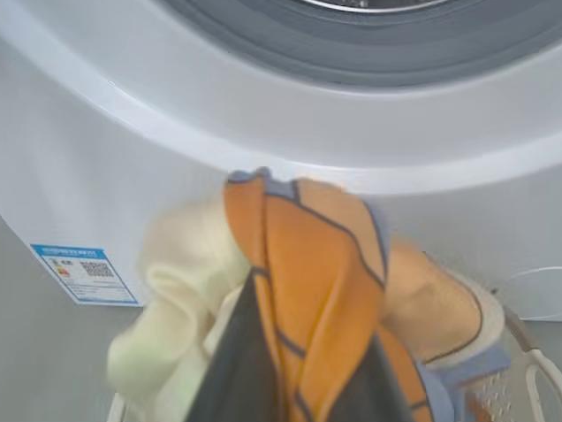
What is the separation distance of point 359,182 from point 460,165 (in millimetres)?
71

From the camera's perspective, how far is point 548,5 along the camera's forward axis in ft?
0.67

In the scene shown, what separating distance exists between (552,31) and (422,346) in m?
0.20

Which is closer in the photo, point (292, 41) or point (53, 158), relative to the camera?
point (292, 41)

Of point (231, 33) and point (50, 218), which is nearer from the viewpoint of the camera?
point (231, 33)

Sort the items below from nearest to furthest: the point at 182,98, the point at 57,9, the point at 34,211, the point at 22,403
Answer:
the point at 57,9 < the point at 182,98 < the point at 34,211 < the point at 22,403

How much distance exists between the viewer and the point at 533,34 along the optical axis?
0.22 meters

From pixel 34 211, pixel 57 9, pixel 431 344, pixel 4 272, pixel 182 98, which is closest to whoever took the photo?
pixel 431 344

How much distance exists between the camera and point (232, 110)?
278 millimetres

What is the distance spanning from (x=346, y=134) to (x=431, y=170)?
6.7 centimetres

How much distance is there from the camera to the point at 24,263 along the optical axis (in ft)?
1.83

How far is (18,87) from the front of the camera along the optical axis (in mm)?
258

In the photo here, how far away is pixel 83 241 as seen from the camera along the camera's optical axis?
393 mm

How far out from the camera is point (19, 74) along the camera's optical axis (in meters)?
0.25

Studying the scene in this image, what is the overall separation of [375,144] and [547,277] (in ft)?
0.72

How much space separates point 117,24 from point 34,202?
0.597 ft

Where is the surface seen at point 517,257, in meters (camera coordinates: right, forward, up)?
(0.198, 0.358, -0.040)

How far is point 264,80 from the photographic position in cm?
26.0

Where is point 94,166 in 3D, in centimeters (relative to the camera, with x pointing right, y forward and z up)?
(-13.0, 31.0, 3.1)

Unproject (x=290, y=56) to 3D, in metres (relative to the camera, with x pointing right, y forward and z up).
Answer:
(0.005, 0.244, 0.089)

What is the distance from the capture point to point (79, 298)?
48.4 centimetres

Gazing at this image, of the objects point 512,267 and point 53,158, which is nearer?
point 53,158

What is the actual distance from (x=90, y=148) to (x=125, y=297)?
0.22 meters
